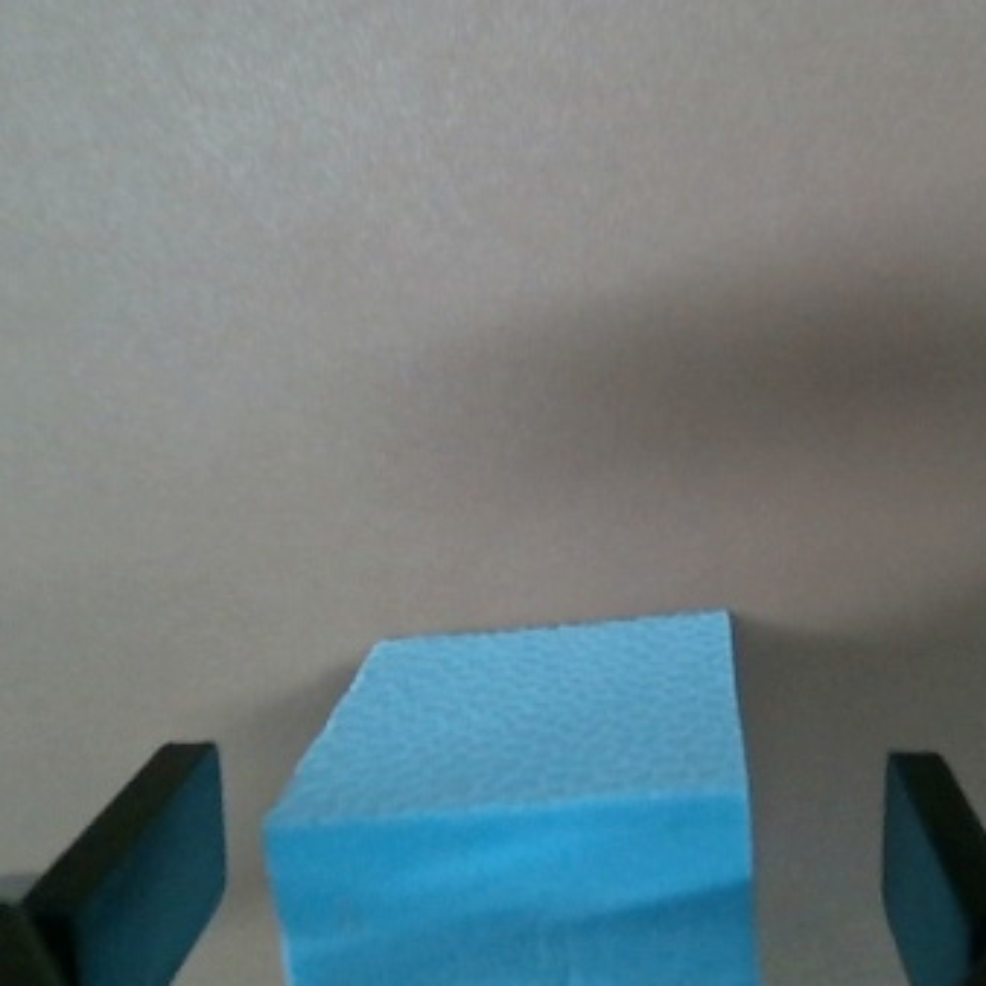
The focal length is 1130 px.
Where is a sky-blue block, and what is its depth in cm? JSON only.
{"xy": [509, 838], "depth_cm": 12.7}
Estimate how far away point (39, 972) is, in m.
0.101
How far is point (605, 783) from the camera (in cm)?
13.0
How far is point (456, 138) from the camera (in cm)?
17.8
